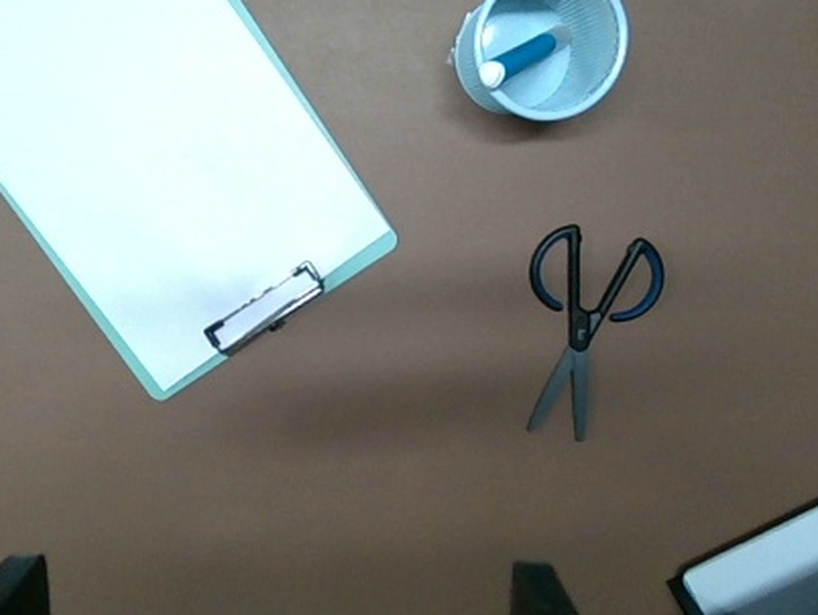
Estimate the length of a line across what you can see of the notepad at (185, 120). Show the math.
Physical span ≈ 22.0 cm
Endpoints: (33, 233), (276, 55)
Span in pixels = √((276 − 33)² + (233 − 55)²) = 301 px
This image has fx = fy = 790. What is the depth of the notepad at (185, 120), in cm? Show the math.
Distance from the camera = focal length × physical span / span in pixels = 790 × 22.0 / 301 = 57.7 cm
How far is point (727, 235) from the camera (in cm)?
57.3
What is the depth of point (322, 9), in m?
0.549
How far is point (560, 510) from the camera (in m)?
0.614
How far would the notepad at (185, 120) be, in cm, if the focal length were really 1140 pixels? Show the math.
Distance from the camera = focal length × physical span / span in pixels = 1140 × 22.0 / 301 = 83.3 cm
